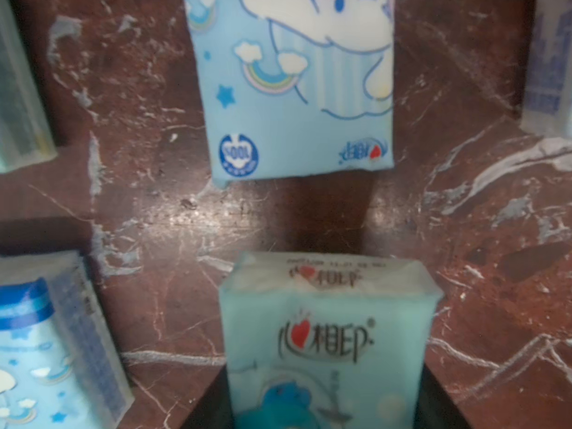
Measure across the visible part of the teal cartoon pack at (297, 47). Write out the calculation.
Real size ≈ 4.8 cm
Edges: (193, 47), (392, 47)
Apparent size = 392 - 193 = 199 px
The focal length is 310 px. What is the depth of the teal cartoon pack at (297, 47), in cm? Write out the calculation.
Depth = focal length · real size / apparent size = 310 · 4.8 / 199 = 7.5 cm
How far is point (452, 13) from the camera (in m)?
0.099
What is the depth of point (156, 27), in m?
0.098
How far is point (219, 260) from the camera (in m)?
0.126
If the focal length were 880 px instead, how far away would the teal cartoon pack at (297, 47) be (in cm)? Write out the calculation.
Depth = focal length · real size / apparent size = 880 · 4.8 / 199 = 21.2 cm
